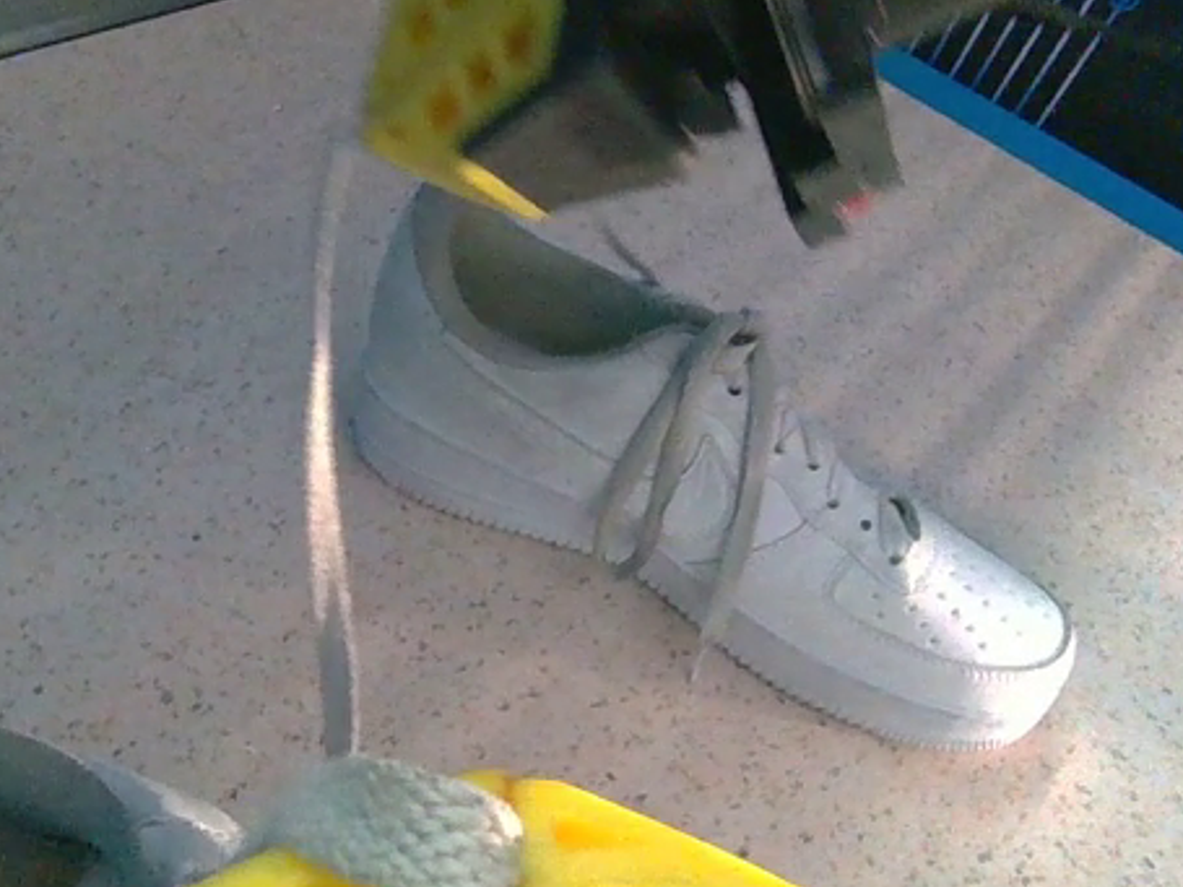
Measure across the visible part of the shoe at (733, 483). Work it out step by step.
Actual size ≈ 27.1 cm
Endpoints: (374, 296), (1072, 661)
Size in pixels = sqrt((1072 - 374)^2 + (661 - 296)^2) = 788 px
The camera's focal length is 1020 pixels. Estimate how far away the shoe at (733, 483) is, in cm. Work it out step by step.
Distance from the camera = focal length * actual size / size in pixels = 1020 * 27.1 / 788 = 35.1 cm
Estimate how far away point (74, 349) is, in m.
0.408
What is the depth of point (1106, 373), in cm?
54.0
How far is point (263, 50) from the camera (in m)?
0.578
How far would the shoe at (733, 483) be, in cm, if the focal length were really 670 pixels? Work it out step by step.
Distance from the camera = focal length * actual size / size in pixels = 670 * 27.1 / 788 = 23.0 cm
